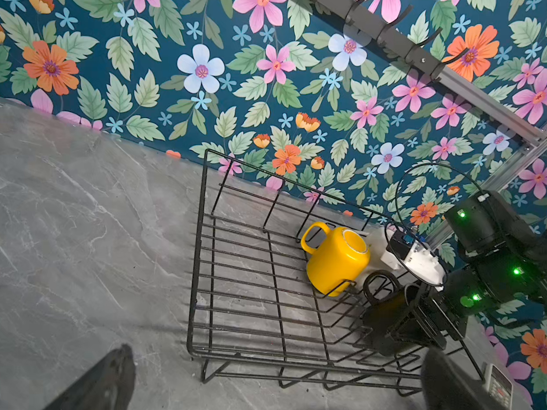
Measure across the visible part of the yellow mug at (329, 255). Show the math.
Actual size ≈ 11.2 cm
Endpoints: (308, 277), (353, 231)
Apparent size = √((353 − 308)² + (277 − 231)²) = 64 px
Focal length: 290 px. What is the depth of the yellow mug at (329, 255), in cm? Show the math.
Depth = focal length × actual size / apparent size = 290 × 11.2 / 64 = 50.8 cm
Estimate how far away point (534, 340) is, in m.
0.70
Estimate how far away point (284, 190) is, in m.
0.78
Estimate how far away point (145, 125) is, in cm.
62.5
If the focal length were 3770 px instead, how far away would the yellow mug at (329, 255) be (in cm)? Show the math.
Depth = focal length × actual size / apparent size = 3770 × 11.2 / 64 = 659.8 cm
